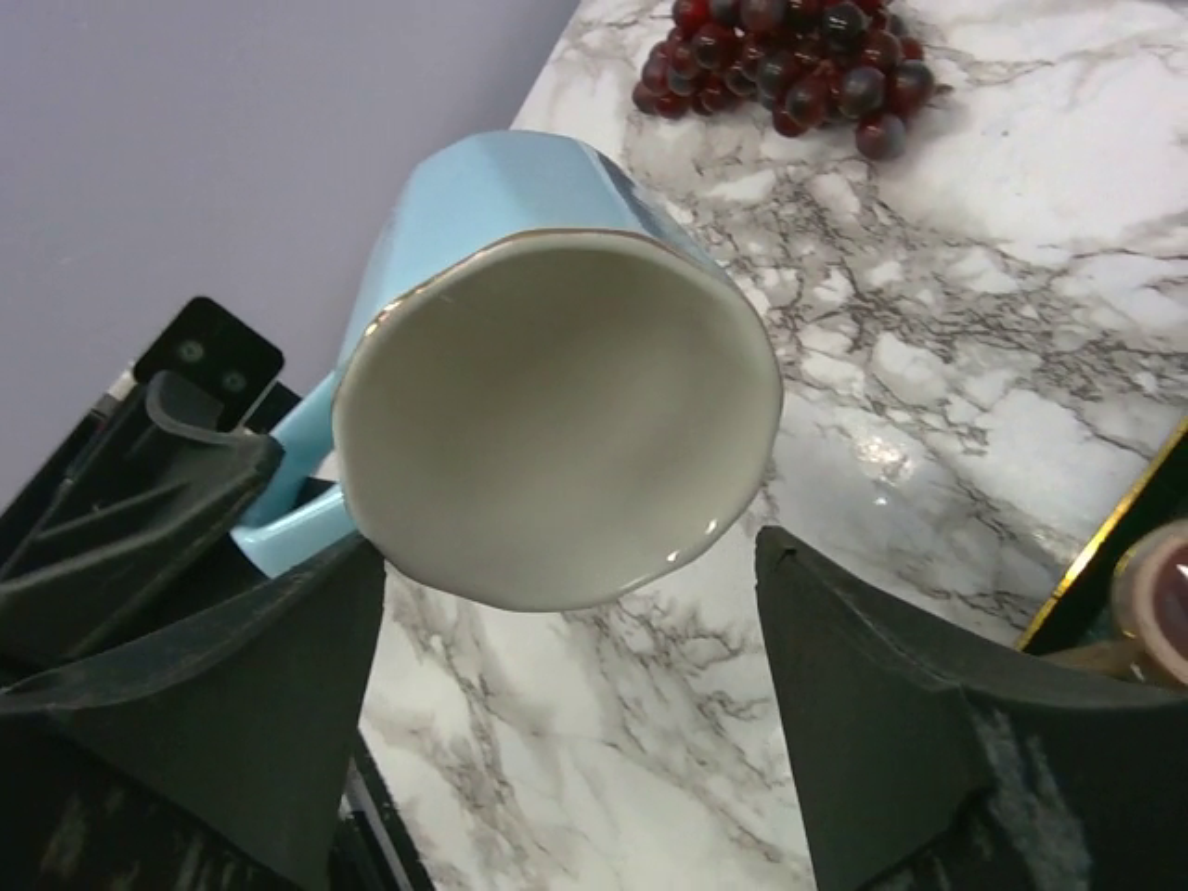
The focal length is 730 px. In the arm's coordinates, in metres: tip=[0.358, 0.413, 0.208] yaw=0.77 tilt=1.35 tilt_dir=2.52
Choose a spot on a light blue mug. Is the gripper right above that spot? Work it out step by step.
Light blue mug: at (546, 407)
Going straight down, the gripper lands at: (588, 552)
Gap right in the image ≈ 0.006 m (as if seen from straight overhead; perspective puts the point's pixel left of the landing spot)
Gap up in the image ≈ 0.025 m
Image right, in the arm's axes = (cos(yaw), sin(yaw)) = (cos(0.77), sin(0.77)) = (0.718, 0.696)
Image up, in the arm's axes = (-sin(yaw), cos(yaw)) = (-0.696, 0.718)
Move = gap right · image right + gap up · image up = 0.006 · (0.718, 0.696) + 0.025 · (-0.696, 0.718) = (-0.013, 0.022) m
New position = tip + move = (0.358, 0.413) + (-0.013, 0.022) = (0.345, 0.435) m
Distance to move = √((-0.013)² + 0.022²) = 0.026 m
Lined up (within 0.02 m)? 0.026 ≥ 0.02, so no
